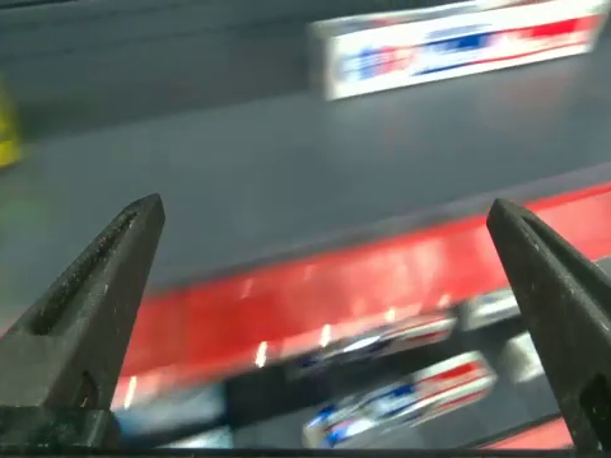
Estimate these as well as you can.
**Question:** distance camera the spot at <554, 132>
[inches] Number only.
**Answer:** 8.8

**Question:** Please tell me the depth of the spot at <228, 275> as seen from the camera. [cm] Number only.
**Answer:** 16.6

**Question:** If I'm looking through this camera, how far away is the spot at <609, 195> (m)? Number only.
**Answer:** 0.198

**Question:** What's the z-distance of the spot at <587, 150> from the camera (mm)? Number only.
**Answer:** 213

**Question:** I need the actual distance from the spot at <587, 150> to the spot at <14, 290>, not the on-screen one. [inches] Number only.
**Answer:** 10.9

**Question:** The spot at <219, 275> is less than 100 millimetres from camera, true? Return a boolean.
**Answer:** false

